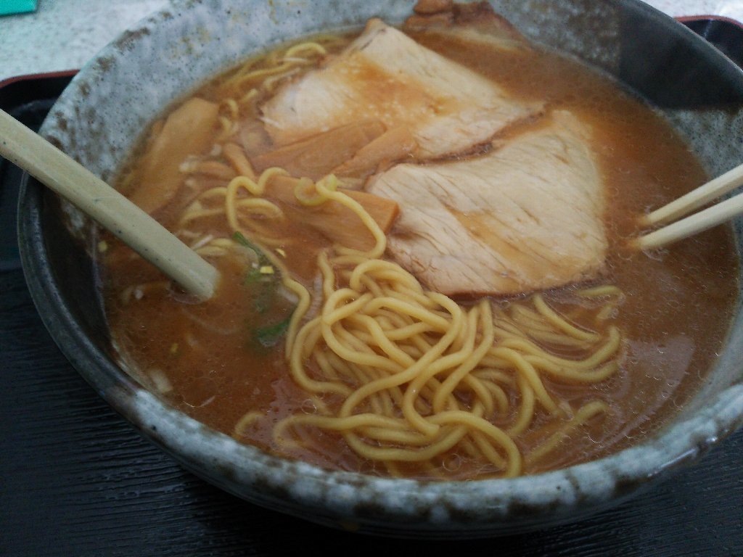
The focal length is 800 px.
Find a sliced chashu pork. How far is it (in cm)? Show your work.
Location: (395, 95)
Endpoints: (266, 101), (540, 104)
Size in the image = √((540 − 266)² + (104 − 101)²) = 274 px
Physical size ≈ 8.5 cm
Depth = focal length × physical size / size in the image = 800 × 8.5 / 274 = 24.8 cm
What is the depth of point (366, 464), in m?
0.172
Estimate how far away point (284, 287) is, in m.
0.203
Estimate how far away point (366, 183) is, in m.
0.222
